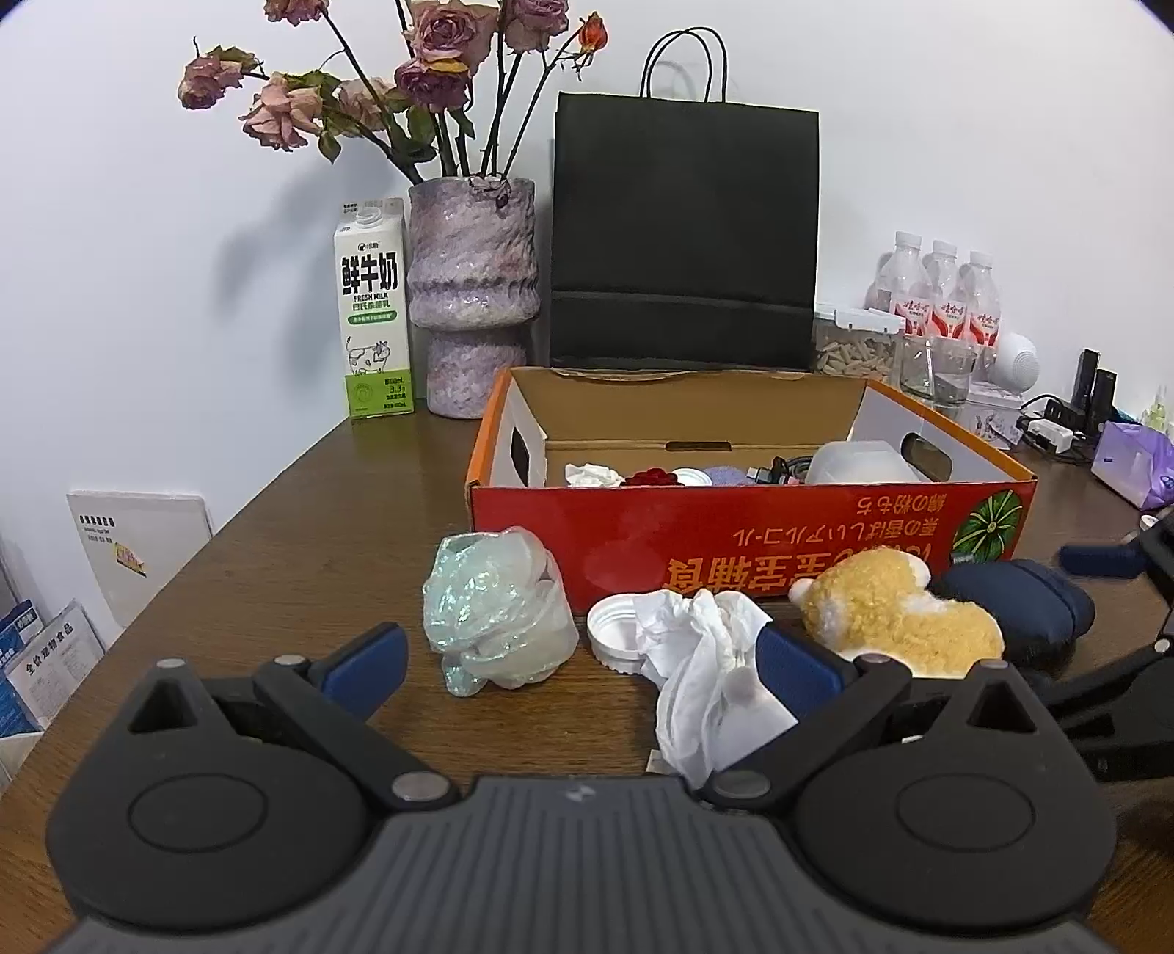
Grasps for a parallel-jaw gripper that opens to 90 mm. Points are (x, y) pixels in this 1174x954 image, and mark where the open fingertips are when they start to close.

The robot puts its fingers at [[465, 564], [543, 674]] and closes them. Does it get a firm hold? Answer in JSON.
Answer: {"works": false, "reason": "blocked"}

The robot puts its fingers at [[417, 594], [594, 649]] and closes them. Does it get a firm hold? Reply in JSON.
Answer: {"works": true}

